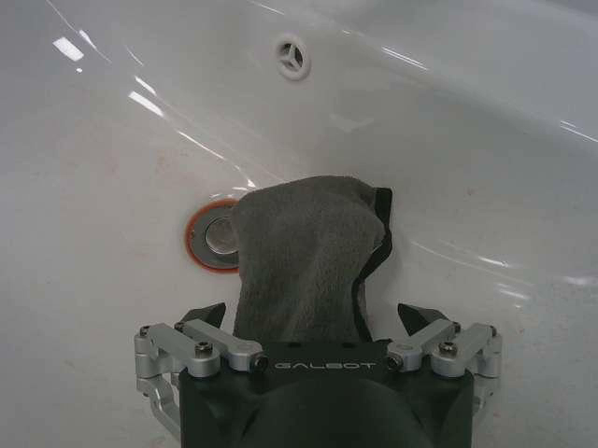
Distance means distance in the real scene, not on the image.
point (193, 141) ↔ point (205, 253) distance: 10.1 cm
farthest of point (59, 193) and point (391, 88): Point (59, 193)
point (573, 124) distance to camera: 17.2 cm
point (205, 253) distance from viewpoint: 27.5 cm
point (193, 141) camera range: 31.0 cm
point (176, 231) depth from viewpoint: 28.4 cm
